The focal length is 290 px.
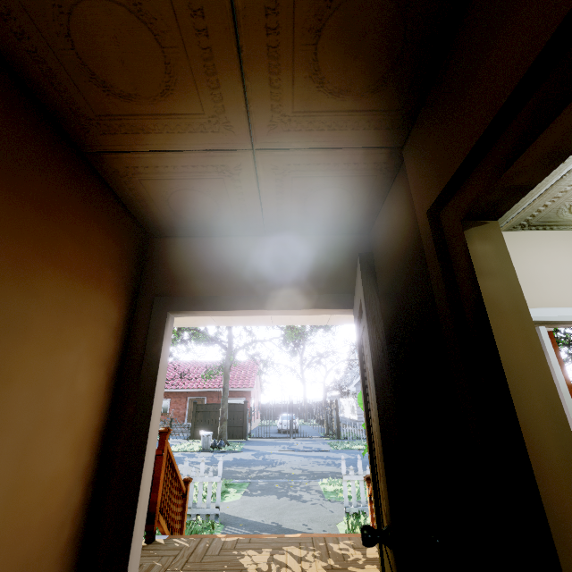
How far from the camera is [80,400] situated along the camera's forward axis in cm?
163

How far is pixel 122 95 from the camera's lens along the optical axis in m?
1.36

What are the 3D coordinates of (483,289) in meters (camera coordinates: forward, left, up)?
(1.04, -0.72, -0.01)

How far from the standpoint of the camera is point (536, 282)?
7.50 ft

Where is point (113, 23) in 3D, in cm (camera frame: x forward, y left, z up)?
(111, 67, 101)

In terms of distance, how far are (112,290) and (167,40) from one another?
147 centimetres

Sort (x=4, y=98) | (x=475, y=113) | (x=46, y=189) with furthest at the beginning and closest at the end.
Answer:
(x=46, y=189) > (x=4, y=98) > (x=475, y=113)

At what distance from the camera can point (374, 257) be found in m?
2.32

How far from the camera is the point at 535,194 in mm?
2039

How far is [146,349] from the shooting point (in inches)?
83.0

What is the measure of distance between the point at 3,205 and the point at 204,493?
31.0 feet

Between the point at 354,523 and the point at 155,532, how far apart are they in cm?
423

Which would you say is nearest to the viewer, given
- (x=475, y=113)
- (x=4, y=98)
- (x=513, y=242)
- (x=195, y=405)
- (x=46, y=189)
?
(x=475, y=113)

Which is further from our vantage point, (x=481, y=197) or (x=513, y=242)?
(x=513, y=242)

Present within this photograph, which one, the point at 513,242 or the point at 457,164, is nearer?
the point at 457,164

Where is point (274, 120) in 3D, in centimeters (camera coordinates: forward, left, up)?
(149, 6, 86)

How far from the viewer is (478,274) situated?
106 cm

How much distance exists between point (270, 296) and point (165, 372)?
3.21 feet

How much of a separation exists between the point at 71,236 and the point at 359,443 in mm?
19974

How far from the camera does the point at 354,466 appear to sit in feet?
40.1

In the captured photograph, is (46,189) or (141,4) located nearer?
(141,4)

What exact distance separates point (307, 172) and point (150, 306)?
1.55 metres

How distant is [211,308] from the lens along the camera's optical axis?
7.29 ft
